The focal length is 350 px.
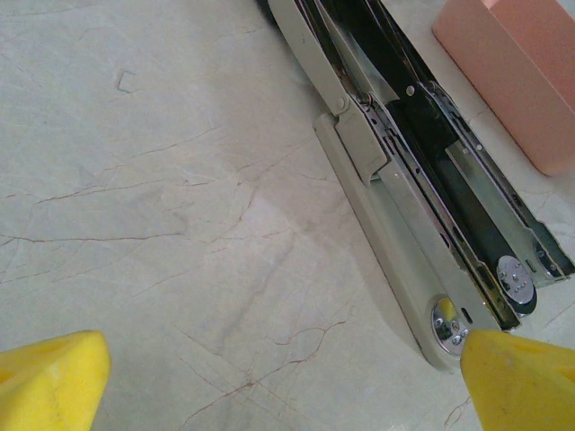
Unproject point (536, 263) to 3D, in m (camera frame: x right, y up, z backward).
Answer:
(0.136, -0.025, -0.186)

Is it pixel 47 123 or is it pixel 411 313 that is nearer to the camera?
pixel 47 123

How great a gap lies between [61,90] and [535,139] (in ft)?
1.032

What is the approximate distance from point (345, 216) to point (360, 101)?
6.3cm

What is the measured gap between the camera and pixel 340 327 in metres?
0.161

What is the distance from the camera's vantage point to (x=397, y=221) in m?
0.187

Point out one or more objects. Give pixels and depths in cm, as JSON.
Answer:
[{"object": "marble table", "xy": [162, 180], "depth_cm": 15.8}]

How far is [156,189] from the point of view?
6.11 inches

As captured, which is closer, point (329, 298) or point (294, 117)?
point (329, 298)

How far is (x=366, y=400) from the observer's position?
15.2 centimetres

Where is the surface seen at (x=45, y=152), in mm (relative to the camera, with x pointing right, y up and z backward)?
(-98, 27, -144)

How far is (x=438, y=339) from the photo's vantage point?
169 millimetres

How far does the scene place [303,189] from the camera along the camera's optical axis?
0.185 meters

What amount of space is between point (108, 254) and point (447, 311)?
15.8cm

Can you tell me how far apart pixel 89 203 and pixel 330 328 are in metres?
0.116

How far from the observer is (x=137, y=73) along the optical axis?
0.176 metres

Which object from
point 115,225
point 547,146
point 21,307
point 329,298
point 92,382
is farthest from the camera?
point 547,146

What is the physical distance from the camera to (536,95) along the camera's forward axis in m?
0.254
